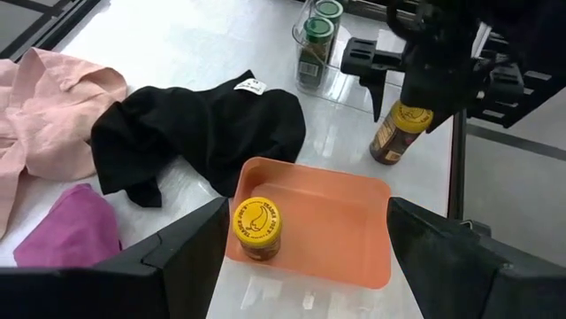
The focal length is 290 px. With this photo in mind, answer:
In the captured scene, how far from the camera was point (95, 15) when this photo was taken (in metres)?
0.560

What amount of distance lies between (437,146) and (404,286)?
0.230m

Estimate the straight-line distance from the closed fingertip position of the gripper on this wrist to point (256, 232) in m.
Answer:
0.178

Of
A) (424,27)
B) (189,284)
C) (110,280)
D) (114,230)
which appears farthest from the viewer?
(114,230)

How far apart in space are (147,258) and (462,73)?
0.282 meters

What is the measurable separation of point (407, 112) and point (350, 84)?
19.0cm

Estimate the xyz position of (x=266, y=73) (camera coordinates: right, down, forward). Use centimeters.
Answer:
(-3.4, -15.8, 51.6)

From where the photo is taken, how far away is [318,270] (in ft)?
1.202

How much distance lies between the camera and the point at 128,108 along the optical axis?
397 mm

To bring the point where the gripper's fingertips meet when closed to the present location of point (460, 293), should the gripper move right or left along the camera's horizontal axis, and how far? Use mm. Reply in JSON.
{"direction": "right", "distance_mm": 32}

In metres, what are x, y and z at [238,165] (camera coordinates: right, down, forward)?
(-0.065, 0.004, 0.395)

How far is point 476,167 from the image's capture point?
129.4 centimetres

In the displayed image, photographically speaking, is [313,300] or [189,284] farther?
[313,300]

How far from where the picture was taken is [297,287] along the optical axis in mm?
357

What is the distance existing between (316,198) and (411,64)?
214 mm

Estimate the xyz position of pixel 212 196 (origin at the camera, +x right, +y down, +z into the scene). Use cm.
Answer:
(-10.3, 4.8, 40.5)

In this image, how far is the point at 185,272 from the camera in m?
0.067

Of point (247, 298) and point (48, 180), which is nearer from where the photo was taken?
point (247, 298)

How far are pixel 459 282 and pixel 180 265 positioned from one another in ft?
0.215

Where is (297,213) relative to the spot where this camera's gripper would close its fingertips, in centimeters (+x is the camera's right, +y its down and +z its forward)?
(0.7, 5.2, 28.9)

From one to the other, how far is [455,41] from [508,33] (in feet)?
0.172

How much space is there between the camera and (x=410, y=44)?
0.280 metres

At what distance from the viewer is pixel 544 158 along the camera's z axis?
1.342m

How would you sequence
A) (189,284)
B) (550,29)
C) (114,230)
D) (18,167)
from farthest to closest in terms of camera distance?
(18,167) > (114,230) > (550,29) > (189,284)

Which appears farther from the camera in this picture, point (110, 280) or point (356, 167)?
point (356, 167)

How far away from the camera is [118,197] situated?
39.7 centimetres

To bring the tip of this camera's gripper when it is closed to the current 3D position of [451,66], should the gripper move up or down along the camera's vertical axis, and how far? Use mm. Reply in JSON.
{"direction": "up", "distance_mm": 104}
